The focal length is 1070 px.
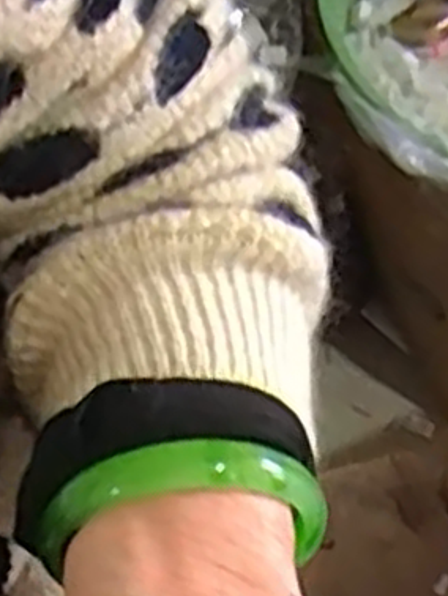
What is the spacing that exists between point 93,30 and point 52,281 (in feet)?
0.24

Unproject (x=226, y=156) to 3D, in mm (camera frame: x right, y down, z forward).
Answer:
(1, -42, 327)

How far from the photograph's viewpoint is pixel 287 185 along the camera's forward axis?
0.34 metres

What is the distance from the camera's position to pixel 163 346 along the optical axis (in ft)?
0.93

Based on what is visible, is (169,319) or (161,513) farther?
(169,319)

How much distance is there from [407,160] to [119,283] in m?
0.54

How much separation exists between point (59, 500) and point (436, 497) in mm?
617

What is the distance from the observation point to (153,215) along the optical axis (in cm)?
31.0

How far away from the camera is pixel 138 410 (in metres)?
0.27

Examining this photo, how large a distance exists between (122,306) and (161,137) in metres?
0.05

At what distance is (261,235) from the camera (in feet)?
1.03

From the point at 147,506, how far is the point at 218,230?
9.0 centimetres

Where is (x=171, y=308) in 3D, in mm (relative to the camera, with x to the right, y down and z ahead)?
(-14, 3, 296)

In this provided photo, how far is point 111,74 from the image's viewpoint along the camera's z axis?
298mm

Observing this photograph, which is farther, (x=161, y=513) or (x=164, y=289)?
(x=164, y=289)

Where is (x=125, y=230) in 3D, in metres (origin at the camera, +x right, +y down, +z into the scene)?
(-0.028, -0.019, 0.309)

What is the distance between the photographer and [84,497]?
0.26 m

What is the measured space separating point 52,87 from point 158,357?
0.243ft

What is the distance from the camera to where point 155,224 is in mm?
309

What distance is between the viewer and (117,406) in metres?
0.27
